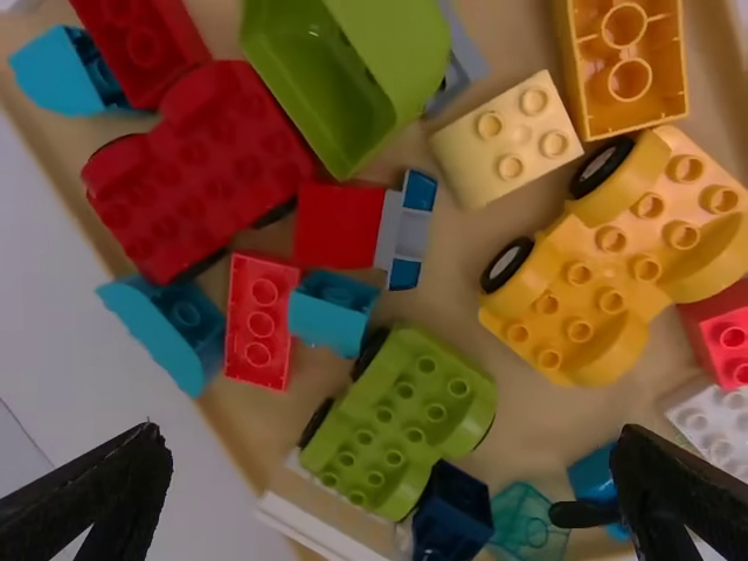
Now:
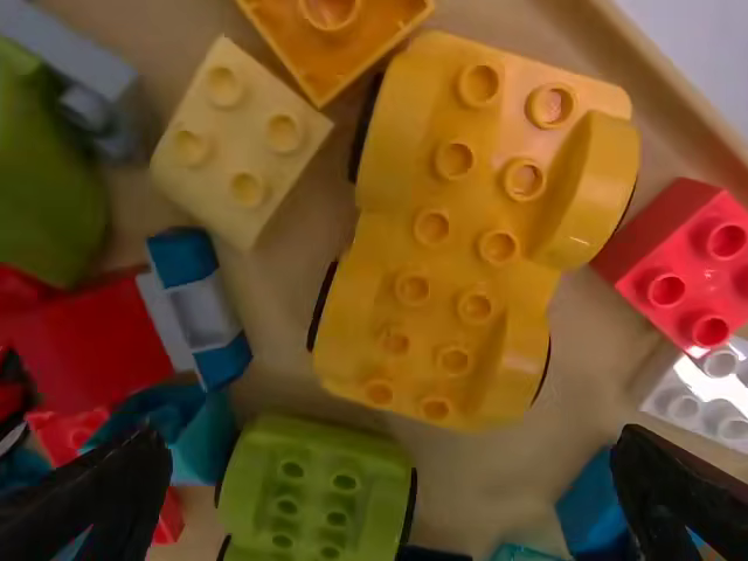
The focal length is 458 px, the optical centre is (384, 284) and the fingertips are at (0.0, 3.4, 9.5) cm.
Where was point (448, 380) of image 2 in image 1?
[567, 342]
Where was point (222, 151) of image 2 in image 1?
[509, 137]
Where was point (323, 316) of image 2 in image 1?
[519, 269]
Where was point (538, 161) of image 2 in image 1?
[696, 228]
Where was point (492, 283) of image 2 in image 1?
[629, 290]
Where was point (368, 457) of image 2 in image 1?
[480, 377]
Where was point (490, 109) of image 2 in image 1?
[686, 186]
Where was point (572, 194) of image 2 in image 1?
[715, 255]
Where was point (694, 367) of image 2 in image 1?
[713, 399]
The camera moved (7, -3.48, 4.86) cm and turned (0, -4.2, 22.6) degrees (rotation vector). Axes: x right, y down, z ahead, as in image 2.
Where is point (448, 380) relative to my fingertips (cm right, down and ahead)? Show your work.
In image 1: (567, 342)
Lens distortion: small
Without the rotation = (567, 342) rotated by (0, 4.2, -22.6) degrees = (615, 260)
Disparity in x = 615 - 448 = 167 px
Pixels from centre = 615 - 384 = 231 px
Depth = (focal length * move right - pixels from centre * move ahead) / disparity = (458 * 7 - 231 * 4.86) / 167 = (3206 - 1122.66) / 167 = 2083.34 / 167 = 12.5 cm
Right of the camera = (x - centre x) * depth / focal length = (448 - 384) * 12.5 / 458 = 1.7 cm
Down from the camera = (y - centre y) * depth / focal length = (380 - 284) * 12.5 / 458 = 2.6 cm
From the fingertips = (right, down, depth) - fingertips = (1.7, 2.6, 12.5) - (0.0, 3.4, 9.5) = (1.7, -0.8, 3.0) cm
Between the fingers? no
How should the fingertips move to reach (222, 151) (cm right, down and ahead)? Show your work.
In image 1: (509, 137)
Lens distortion: small
Without the rotation = (509, 137) rotated by (0, 4.2, -22.6) degrees = (477, 90)
Disparity in x = 477 - 222 = 255 px
Pixels from centre = 477 - 384 = 93 px
Depth = (focal length * move right - pixels from centre * move ahead) / disparity = (458 * 7 - 93 * 4.86) / 255 = (3206 - 451.98) / 255 = 2754.02 / 255 = 10.8 cm
Right of the camera = (x - centre x) * depth / focal length = (222 - 384) * 10.8 / 458 = -3.8 cm
Down from the camera = (y - centre y) * depth / focal length = (151 - 284) * 10.8 / 458 = -3.1 cm
From the fingertips = (right, down, depth) - fingertips = (-3.8, -3.1, 10.8) - (0.0, 3.4, 9.5) = (-3.8, -6.5, 1.3) cm
Between the fingers? no
